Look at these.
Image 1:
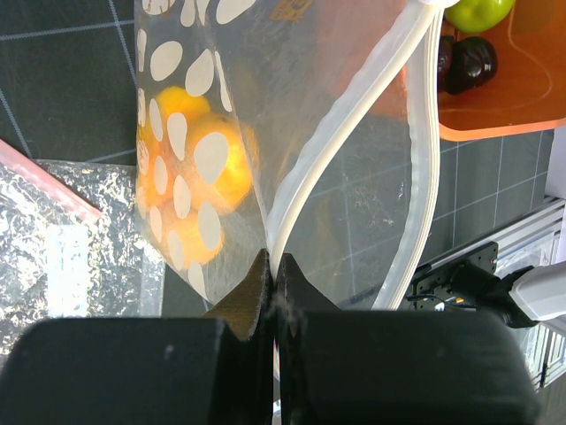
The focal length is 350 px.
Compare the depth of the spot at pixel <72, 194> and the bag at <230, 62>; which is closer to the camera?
The bag at <230, 62>.
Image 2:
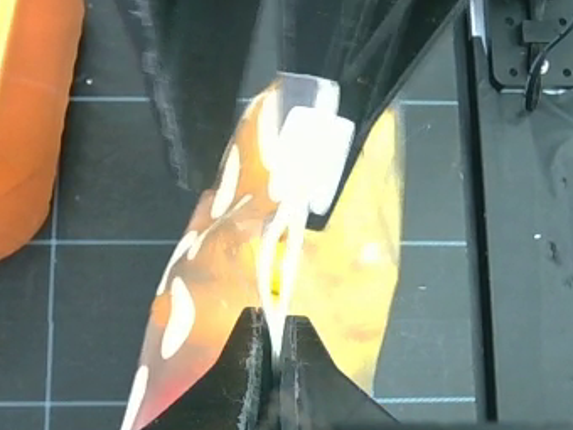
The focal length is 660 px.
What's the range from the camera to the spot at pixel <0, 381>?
Approximately 43.1 cm.
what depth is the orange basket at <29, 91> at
Approximately 35.4 cm.
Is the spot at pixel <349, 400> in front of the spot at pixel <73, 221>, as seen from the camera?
Yes.
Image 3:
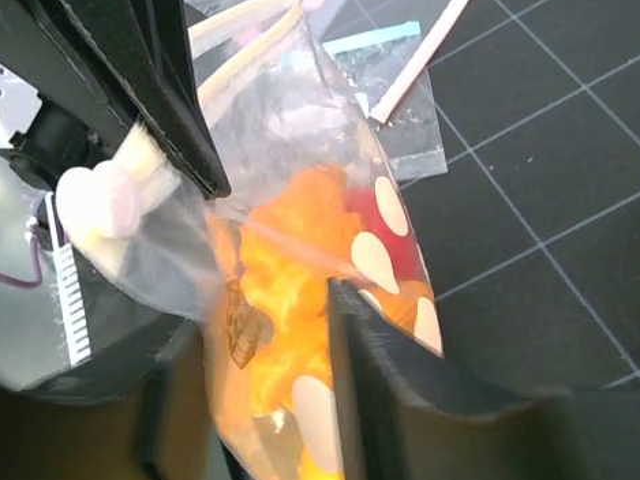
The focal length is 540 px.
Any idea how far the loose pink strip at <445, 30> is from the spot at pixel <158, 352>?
Approximately 51.3 cm.
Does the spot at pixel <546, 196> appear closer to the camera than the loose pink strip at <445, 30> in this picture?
Yes.
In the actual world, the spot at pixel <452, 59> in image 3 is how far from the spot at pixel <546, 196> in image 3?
Approximately 16.7 cm.
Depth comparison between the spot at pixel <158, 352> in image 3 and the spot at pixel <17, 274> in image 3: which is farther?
The spot at pixel <17, 274> in image 3.
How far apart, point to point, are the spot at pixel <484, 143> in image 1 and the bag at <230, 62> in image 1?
Approximately 51.8 cm.
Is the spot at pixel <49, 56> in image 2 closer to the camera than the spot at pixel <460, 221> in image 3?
Yes.
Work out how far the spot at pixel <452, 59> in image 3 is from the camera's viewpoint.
Approximately 51.3 cm.
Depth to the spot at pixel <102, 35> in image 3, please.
Approximately 11.2 cm.
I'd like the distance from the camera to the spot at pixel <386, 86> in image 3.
Approximately 52.0 cm.
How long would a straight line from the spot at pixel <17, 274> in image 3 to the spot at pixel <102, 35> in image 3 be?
Approximately 56.5 cm.
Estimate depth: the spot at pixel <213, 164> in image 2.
Approximately 17.3 cm.
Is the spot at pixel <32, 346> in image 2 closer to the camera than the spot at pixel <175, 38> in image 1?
No.
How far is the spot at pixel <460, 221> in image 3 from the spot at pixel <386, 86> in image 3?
Approximately 16.0 cm.
